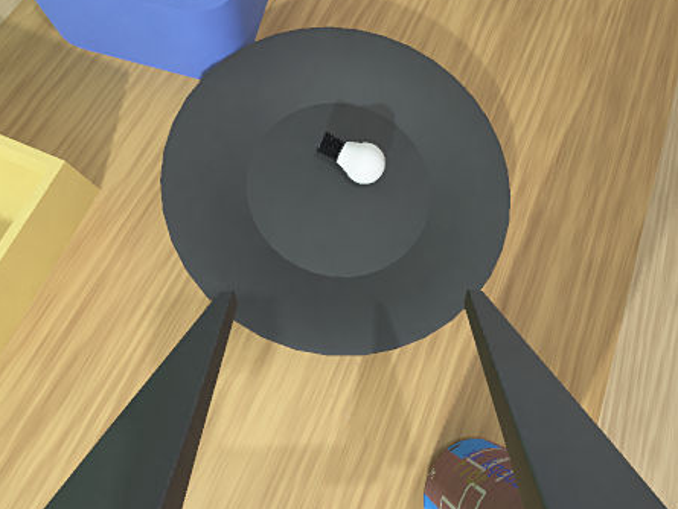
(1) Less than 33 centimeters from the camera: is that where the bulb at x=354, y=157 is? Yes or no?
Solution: Yes
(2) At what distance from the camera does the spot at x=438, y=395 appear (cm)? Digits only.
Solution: 19.8
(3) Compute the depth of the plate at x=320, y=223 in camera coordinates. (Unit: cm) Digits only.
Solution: 20.6
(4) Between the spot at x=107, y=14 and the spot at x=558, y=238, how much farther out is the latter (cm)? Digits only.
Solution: 4.1
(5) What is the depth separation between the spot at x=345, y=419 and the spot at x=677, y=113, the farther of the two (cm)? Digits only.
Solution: 6.8
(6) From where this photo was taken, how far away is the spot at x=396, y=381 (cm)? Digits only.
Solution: 19.7
